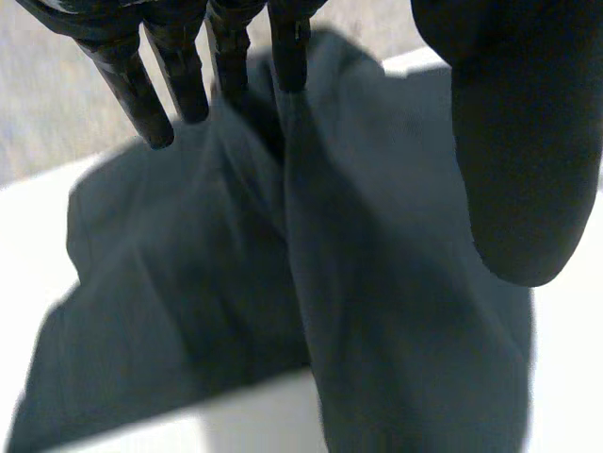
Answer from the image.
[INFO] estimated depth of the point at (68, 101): 0.640 meters.
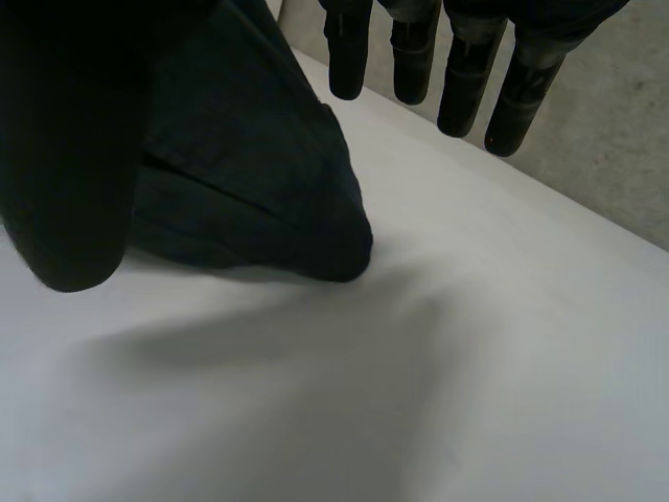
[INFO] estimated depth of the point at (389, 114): 0.623 meters.
